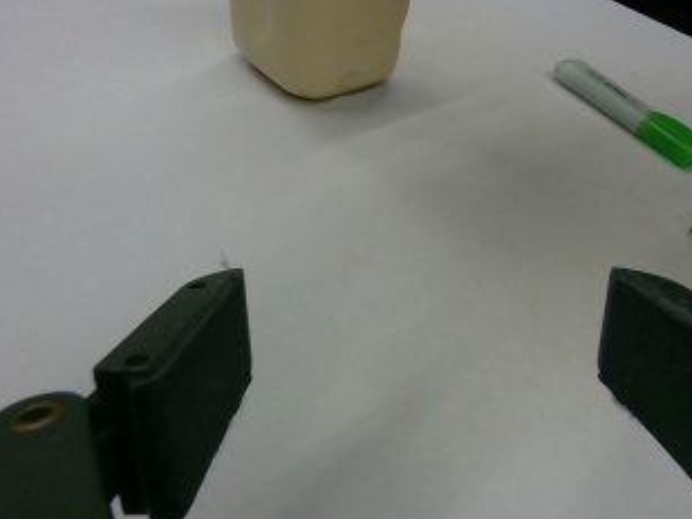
which is nearer, the surface at (314, 406) or the surface at (576, 168)
Format: JSON Answer: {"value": "surface at (314, 406)"}
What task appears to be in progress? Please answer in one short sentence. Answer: An open gripper appears to be positioned over a white surface, possibly preparing to pick up an object.
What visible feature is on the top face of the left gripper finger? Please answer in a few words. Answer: Small round holes.
What's the difference between how far the surface at (32, 260) is and how far the surface at (639, 287) is from the camera, in centimeters? No need to be exact. Format: JSON Answer: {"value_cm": 10}
Where along the depth axis is the surface at (487, 303), counting from the camera, in centimeters? No need to be exact. Format: JSON Answer: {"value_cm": 20}
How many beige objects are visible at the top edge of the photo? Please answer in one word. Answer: One.
i need the depth for the green-capped marker seen at (637, 112)
Use centimeters. No need to be exact. Format: JSON Answer: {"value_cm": 31}
